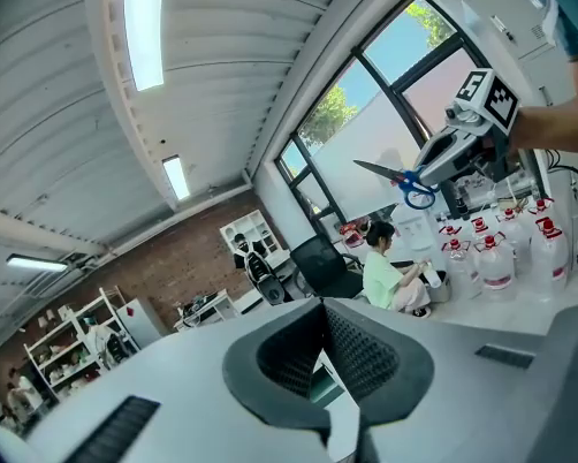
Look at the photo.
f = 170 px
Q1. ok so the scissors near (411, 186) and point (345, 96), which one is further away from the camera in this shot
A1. Point (345, 96)

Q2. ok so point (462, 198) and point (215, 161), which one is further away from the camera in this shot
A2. Point (215, 161)

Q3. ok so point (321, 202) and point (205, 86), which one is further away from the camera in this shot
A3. Point (321, 202)

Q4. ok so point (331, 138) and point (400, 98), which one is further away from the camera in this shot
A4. Point (331, 138)

